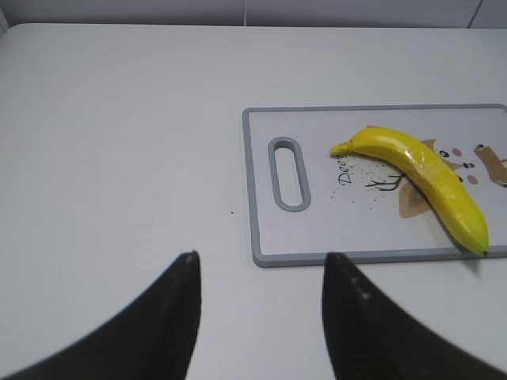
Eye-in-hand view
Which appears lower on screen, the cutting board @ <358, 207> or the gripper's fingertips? the gripper's fingertips
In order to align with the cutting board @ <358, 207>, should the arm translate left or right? right
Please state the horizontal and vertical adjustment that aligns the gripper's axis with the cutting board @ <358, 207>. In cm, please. right by 10.8; down by 10.6
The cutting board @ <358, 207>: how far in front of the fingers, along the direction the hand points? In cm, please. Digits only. 28.7
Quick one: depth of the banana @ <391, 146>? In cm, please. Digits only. 44.9
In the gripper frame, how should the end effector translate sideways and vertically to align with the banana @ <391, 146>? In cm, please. right by 15.2; down by 4.9
